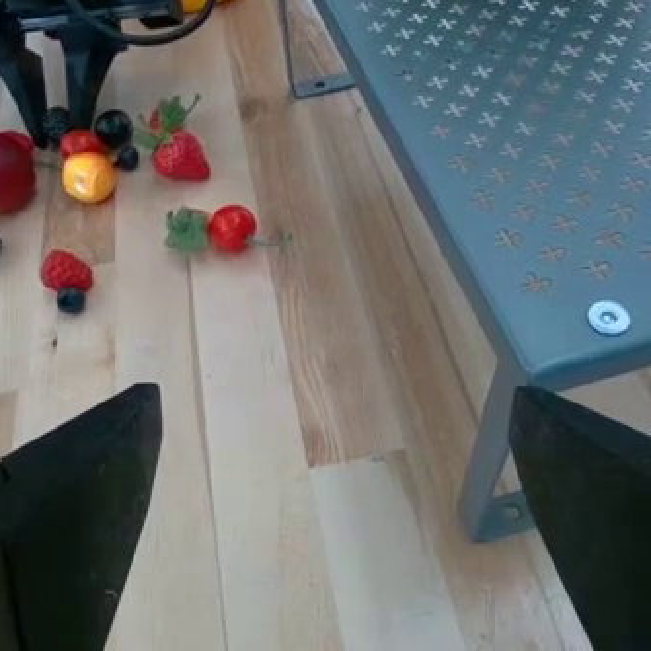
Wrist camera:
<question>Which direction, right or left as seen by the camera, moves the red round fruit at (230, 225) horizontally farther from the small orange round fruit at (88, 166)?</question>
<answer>right</answer>
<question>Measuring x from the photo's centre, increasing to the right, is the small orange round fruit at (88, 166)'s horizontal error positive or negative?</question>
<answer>negative</answer>
